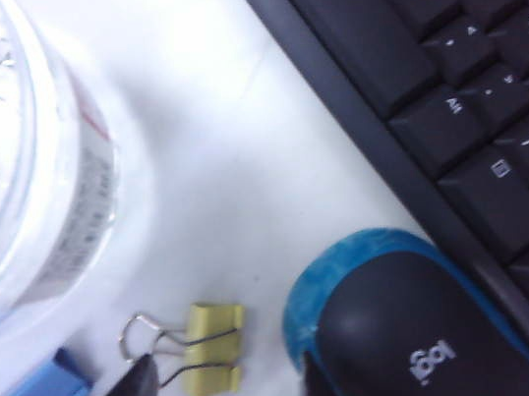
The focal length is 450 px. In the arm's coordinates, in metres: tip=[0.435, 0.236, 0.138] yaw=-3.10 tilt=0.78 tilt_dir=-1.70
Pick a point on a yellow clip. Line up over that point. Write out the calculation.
Yellow clip: pixel (207, 320)
Spot straight below the gripper: (223, 334)
Error right in the picture ≈ -0.006 m
Error up in the picture ≈ 0.004 m
Picture right, in the arm's axes = (cos(yaw), sin(yaw)) = (cos(-3.10), sin(-3.10)) = (-0.999, -0.042)
Picture up, in the arm's axes = (-sin(yaw), cos(yaw)) = (0.042, -0.999)
Move = error right × picture right + error up × picture up = -0.006 × (-0.999, -0.042) + 0.004 × (0.042, -0.999) = (0.006, -0.004) m
Goal = tip + move = (0.435, 0.236) + (0.006, -0.004) = (0.441, 0.232) m
Length of the move = √(0.006² + (-0.004)²) = 0.007 m
Lined up before the move (within 0.02 m)? 0.007 < 0.02, so yes
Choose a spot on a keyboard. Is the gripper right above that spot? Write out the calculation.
Keyboard: pixel (441, 55)
Spot straight below the gripper: (223, 334)
Error right in the picture ≈ 0.063 m
Error up in the picture ≈ 0.086 m
Picture right, in the arm's axes = (cos(yaw), sin(yaw)) = (cos(-3.10), sin(-3.10)) = (-0.999, -0.042)
Picture up, in the arm's axes = (-sin(yaw), cos(yaw)) = (0.042, -0.999)
Move = error right × picture right + error up × picture up = 0.063 × (-0.999, -0.042) + 0.086 × (0.042, -0.999) = (-0.059, -0.089) m
Goal = tip + move = (0.435, 0.236) + (-0.059, -0.089) = (0.376, 0.147) m
Length of the move = √((-0.059)² + (-0.089)²) = 0.107 m
Lined up (within 0.02 m)? 0.107 ≥ 0.02, so no
